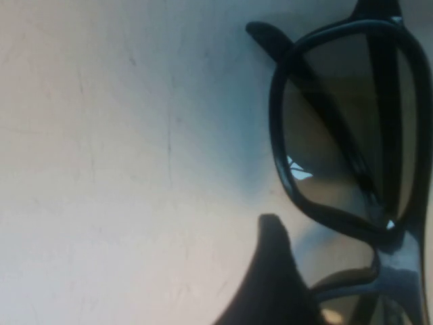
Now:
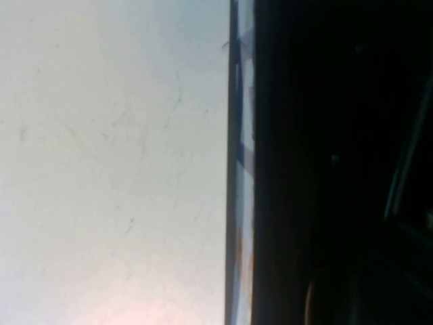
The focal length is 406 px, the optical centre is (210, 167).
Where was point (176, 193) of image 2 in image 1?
out of view
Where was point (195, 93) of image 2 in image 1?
out of view
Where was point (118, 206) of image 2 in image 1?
out of view
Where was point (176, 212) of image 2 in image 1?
out of view
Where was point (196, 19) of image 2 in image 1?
out of view
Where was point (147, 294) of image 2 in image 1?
out of view
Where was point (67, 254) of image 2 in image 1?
out of view
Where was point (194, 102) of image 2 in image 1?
out of view
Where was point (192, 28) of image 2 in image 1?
out of view
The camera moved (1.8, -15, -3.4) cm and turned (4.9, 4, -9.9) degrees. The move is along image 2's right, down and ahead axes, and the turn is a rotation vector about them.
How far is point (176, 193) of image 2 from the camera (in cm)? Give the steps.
Match in image 1: out of view, so can't triangulate
Depth ≈ 14.5 cm
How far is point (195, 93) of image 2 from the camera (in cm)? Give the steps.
Match in image 1: out of view, so can't triangulate
Depth ≈ 14.0 cm
